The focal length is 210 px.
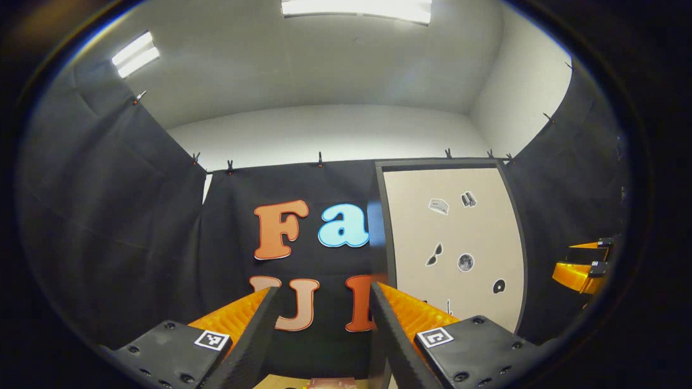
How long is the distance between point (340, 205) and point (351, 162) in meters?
0.322

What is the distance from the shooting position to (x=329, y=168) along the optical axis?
1.118 meters

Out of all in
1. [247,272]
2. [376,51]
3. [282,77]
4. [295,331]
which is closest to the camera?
[295,331]

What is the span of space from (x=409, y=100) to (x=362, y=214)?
183.3 cm

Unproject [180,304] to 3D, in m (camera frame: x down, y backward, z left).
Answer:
(0.554, -0.515, 0.692)

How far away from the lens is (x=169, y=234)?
61.5 cm

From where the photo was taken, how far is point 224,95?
5.733ft

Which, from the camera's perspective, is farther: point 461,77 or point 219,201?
point 461,77

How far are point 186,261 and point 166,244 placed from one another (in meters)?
0.154

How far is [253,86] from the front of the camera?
1726 mm

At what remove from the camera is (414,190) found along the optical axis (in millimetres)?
468

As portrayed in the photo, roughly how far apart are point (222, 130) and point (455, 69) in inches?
105.89

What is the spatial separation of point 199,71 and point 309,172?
187.9 centimetres

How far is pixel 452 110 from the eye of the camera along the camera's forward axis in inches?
82.08

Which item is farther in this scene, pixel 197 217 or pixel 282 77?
pixel 282 77

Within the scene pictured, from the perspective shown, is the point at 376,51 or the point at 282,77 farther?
the point at 282,77

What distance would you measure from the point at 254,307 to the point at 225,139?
221.0cm

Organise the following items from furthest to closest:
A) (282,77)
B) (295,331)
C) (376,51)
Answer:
(282,77) → (376,51) → (295,331)

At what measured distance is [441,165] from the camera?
0.489 meters

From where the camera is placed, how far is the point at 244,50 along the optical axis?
1234 millimetres

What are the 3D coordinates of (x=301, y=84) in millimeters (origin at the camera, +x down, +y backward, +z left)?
(-1309, -1785, 430)

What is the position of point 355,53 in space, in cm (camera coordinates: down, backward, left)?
(-146.3, -141.8, -13.4)

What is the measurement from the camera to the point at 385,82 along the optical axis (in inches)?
69.69
